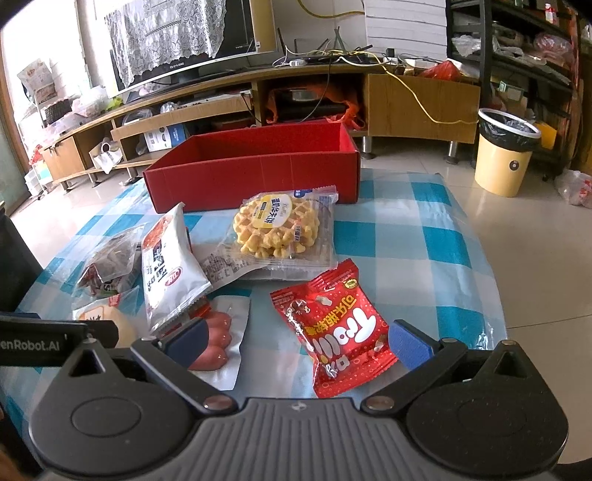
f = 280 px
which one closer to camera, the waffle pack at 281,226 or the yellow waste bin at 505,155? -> The waffle pack.
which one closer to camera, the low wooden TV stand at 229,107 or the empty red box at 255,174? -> The empty red box.
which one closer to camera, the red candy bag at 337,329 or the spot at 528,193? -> The red candy bag at 337,329.
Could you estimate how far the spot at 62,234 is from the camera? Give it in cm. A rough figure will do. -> 98 centimeters.
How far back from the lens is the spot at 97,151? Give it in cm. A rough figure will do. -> 111 centimeters.
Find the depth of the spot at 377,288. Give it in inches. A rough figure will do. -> 9 inches.
